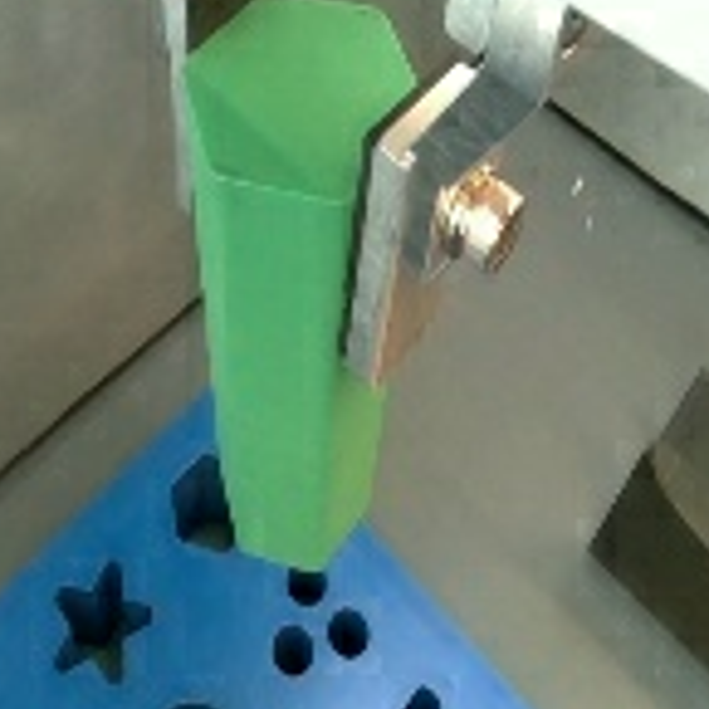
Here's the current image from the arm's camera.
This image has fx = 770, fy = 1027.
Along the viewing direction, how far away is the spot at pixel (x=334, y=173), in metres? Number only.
0.124
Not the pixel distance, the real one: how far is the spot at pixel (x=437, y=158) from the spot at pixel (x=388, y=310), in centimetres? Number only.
2.2
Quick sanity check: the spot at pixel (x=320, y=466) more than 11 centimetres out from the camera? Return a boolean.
True
